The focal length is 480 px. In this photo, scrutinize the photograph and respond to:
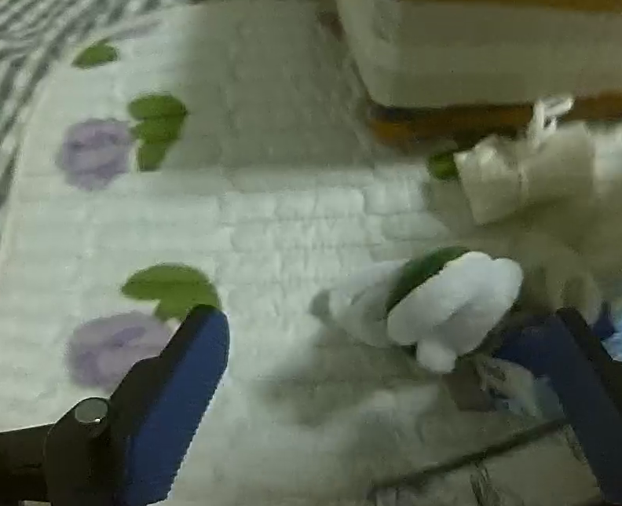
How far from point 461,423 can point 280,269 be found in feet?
0.29

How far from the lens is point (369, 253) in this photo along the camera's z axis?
18.8 centimetres

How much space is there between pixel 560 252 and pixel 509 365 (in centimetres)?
5.2

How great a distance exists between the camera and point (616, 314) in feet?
0.41

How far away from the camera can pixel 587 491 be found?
3.26 inches

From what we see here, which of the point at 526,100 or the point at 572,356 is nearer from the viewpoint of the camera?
the point at 572,356

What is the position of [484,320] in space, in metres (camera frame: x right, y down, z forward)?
(0.041, 0.017, 0.110)

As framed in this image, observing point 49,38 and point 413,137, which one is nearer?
point 413,137

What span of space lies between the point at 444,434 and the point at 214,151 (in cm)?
15.0

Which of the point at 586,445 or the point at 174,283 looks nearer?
the point at 586,445

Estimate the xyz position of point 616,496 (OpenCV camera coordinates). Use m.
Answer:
(0.049, 0.044, 0.064)

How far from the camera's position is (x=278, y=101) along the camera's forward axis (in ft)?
0.72

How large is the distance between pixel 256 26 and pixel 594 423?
0.24m

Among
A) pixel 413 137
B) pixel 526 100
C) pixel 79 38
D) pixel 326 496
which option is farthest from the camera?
pixel 79 38

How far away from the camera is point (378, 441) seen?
150 millimetres

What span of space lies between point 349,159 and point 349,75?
1.84 inches

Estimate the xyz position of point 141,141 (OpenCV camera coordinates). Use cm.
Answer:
(-8.1, -5.0, 21.6)

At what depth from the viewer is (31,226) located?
199 millimetres

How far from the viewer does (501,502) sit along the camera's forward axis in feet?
0.28

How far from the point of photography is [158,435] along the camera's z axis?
82mm

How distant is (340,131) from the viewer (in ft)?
0.70

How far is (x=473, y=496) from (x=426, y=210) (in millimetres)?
129

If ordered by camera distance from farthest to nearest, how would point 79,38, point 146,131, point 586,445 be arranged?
point 79,38 → point 146,131 → point 586,445
